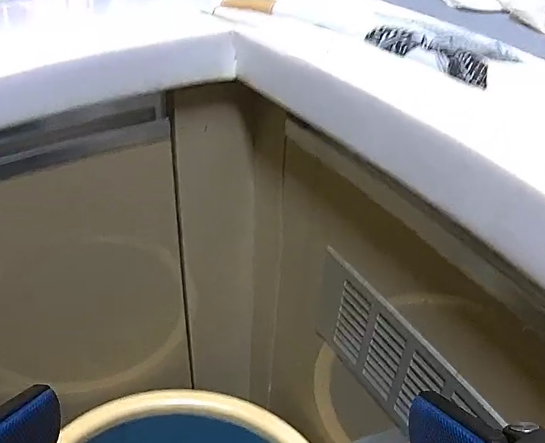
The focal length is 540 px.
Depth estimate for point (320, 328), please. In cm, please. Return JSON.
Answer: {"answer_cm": 43.2}
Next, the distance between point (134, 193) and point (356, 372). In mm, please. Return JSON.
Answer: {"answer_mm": 220}
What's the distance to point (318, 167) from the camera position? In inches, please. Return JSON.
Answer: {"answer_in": 14.7}
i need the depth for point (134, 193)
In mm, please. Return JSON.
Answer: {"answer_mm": 414}
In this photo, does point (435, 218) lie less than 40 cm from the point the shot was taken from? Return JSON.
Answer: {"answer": true}
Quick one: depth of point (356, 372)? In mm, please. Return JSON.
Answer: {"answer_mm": 396}
